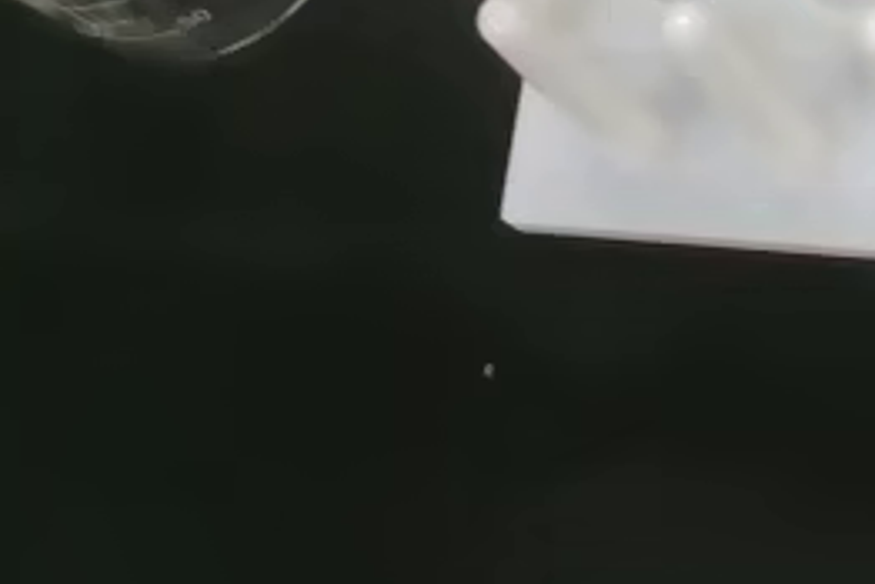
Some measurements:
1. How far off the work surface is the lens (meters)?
Roughly 0.312 m.
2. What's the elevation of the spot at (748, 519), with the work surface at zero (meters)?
Roughly 0.000 m.
